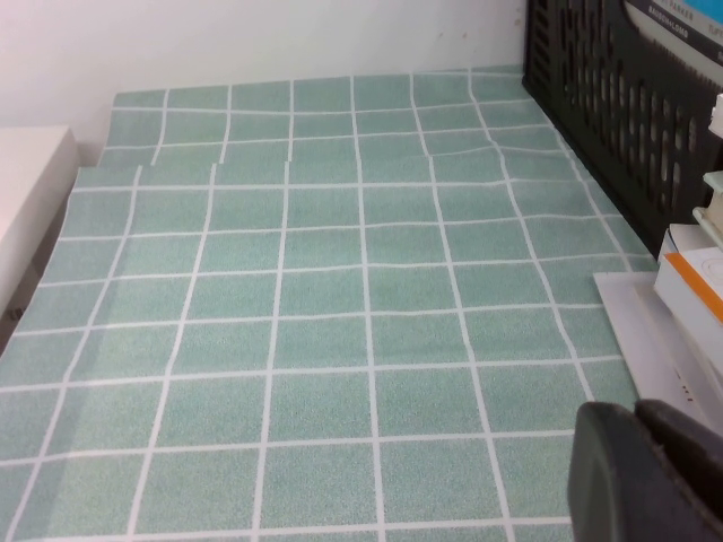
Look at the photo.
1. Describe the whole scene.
A green sheet with a white grid covers most of the view, with nothing resting on its middle. White and orange box-like items and a dark, perforated-looking object sit along the right side, and a white block-like object is at the left edge. Part of a dark gripper shows in the lower right corner.
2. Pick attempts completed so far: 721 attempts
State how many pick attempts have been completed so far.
721 pick attempts have been completed so far.
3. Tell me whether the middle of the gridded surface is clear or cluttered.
The middle of the gridded surface is clear.
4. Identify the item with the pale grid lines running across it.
It looks like a green cloth or mat with a white grid pattern.
5. depth of the white block seen at 27,202
about 45.7 centimetres
